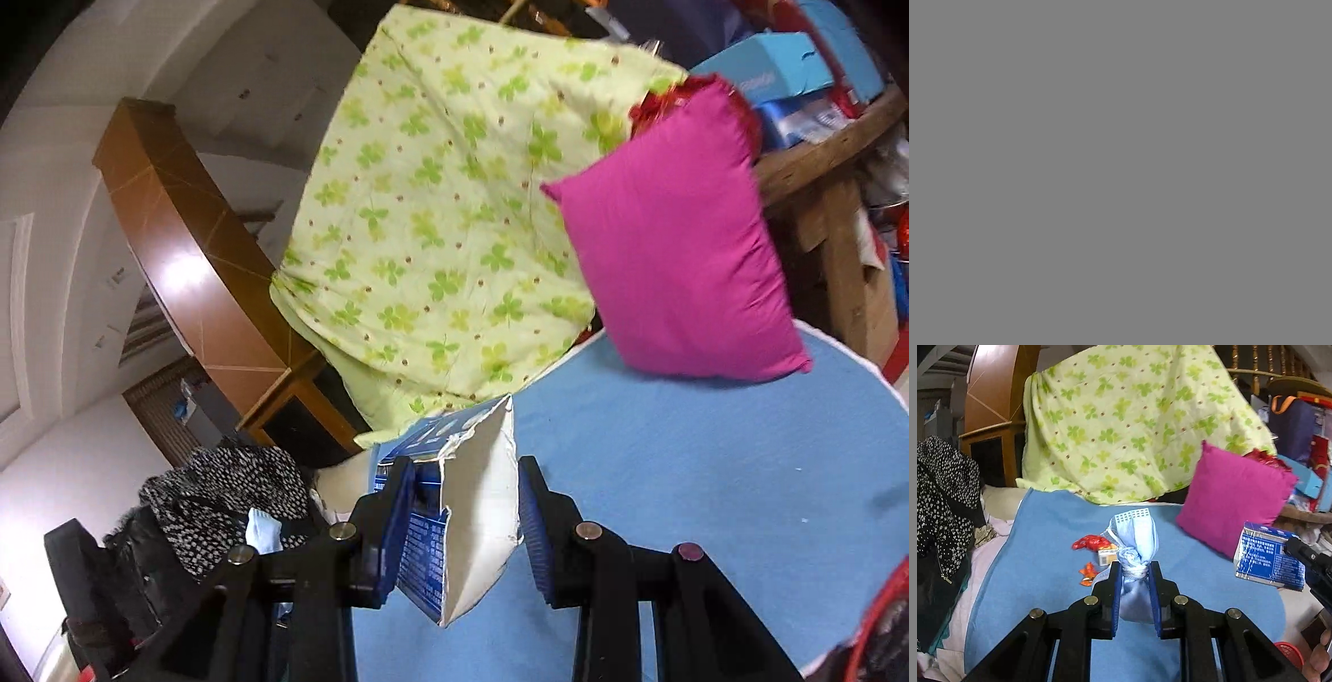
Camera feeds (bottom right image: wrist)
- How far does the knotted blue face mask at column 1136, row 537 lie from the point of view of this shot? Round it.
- I'd estimate 5 in.
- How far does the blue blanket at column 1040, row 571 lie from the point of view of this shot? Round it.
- I'd estimate 18 in.
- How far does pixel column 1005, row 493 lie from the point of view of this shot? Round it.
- I'd estimate 31 in.
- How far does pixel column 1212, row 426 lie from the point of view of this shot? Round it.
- I'd estimate 28 in.
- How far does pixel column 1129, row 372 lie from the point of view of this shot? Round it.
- I'd estimate 34 in.
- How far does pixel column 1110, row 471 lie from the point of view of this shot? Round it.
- I'd estimate 40 in.
